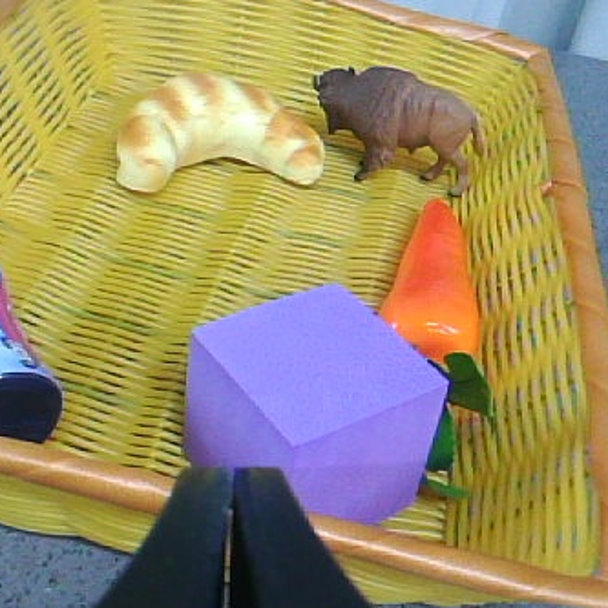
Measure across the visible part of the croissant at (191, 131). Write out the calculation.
Actual size ≈ 10.1 cm
Edges: (118, 136), (308, 125)
Apparent size = √((308 − 118)² + (136 − 125)²) = 190 px
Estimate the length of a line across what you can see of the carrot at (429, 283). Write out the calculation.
Actual size ≈ 3.2 cm
Edges: (391, 291), (468, 276)
Apparent size = √((468 − 391)² + (291 − 276)²) = 78 px
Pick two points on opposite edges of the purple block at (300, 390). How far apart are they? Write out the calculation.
Actual size ≈ 8.2 cm
Edges: (191, 357), (434, 431)
Apparent size = √((434 − 191)² + (431 − 357)²) = 254 px
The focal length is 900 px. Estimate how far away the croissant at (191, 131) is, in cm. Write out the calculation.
Distance = focal length × actual size ÷ apparent size = 900 × 10.1 ÷ 190 = 47.8 cm
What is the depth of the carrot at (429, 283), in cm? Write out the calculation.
Distance = focal length × actual size ÷ apparent size = 900 × 3.2 ÷ 78 = 36.9 cm
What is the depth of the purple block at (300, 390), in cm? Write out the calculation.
Distance = focal length × actual size ÷ apparent size = 900 × 8.2 ÷ 254 = 29.1 cm
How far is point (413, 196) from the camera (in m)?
0.484
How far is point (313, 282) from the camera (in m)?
0.418
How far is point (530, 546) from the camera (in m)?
0.269
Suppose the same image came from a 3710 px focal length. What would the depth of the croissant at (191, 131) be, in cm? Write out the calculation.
Distance = focal length × actual size ÷ apparent size = 3710 × 10.1 ÷ 190 = 197.2 cm
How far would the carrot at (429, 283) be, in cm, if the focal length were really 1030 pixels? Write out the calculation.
Distance = focal length × actual size ÷ apparent size = 1030 × 3.2 ÷ 78 = 42.3 cm
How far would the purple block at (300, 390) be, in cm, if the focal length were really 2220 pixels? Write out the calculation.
Distance = focal length × actual size ÷ apparent size = 2220 × 8.2 ÷ 254 = 71.7 cm
